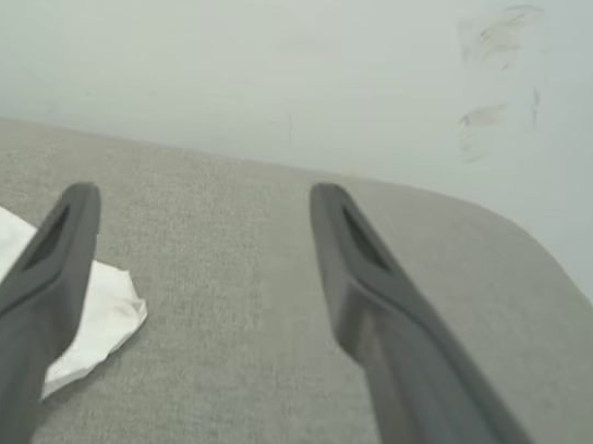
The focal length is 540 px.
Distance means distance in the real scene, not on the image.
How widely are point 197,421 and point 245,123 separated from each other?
0.419 metres

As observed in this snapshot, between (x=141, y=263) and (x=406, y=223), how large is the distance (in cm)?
21.8

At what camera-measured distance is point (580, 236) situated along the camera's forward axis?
750mm

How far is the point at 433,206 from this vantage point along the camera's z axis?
0.479m

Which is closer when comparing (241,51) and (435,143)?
(241,51)

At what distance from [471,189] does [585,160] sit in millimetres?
133

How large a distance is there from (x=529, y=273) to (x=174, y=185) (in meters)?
0.270

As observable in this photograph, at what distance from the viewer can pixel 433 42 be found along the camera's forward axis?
1.901ft

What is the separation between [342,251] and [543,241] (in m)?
0.721

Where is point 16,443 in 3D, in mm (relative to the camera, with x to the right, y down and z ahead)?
(-37, 30, 68)

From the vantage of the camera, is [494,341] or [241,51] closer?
[494,341]

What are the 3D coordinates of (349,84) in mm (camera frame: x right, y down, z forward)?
(58, -153, 595)

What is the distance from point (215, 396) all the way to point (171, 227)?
122mm

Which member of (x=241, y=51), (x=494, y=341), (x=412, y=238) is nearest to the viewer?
(x=494, y=341)

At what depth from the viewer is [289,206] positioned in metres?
0.405

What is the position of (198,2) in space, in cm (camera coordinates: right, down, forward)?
(-9.9, -22.8, 52.5)

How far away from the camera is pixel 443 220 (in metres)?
0.460

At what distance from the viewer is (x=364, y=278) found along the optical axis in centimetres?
8.8

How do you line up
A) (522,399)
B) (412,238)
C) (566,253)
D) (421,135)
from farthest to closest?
(566,253), (421,135), (412,238), (522,399)

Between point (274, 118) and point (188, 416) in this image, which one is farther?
point (274, 118)

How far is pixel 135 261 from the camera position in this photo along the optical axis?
0.991 ft

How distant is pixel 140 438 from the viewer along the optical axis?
226mm

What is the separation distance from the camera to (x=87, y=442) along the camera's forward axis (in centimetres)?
21.6
